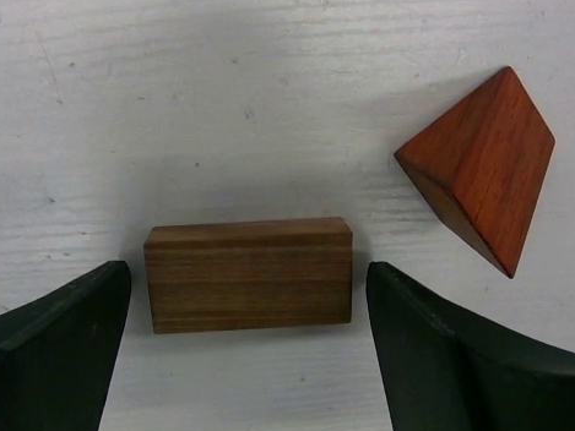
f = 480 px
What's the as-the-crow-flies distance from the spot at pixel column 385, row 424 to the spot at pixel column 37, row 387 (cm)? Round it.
The distance is about 13 cm.

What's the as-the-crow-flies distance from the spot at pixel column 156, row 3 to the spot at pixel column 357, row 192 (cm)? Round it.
The distance is about 8 cm.

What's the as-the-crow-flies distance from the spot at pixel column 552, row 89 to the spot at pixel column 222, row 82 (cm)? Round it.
The distance is about 10 cm.

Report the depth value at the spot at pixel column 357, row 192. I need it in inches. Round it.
It's about 6 in away.

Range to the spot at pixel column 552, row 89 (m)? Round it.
Estimated at 0.15 m.

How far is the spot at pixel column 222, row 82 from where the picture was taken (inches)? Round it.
Estimated at 5 in.

